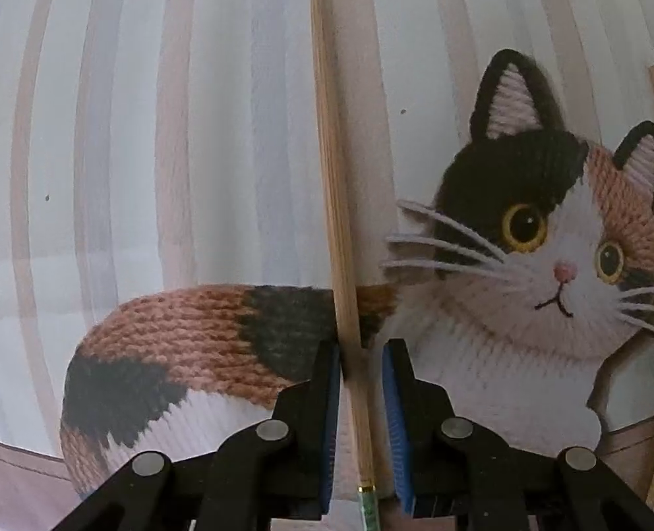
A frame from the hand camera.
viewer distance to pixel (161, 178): 128mm
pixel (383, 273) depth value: 126mm
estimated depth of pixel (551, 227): 121mm
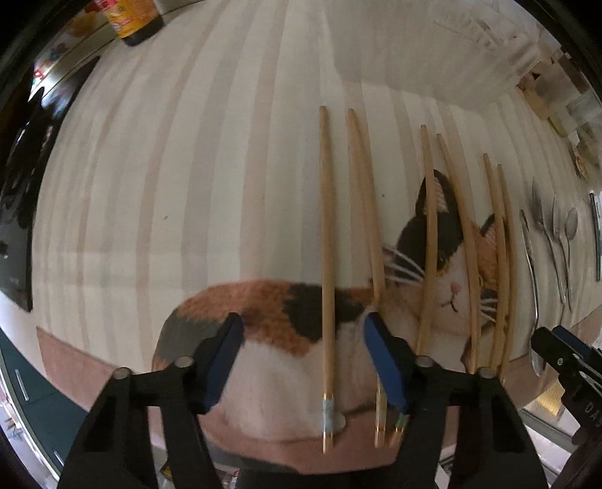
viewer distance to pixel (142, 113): 136mm
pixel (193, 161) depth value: 132mm
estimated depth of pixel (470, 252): 124mm
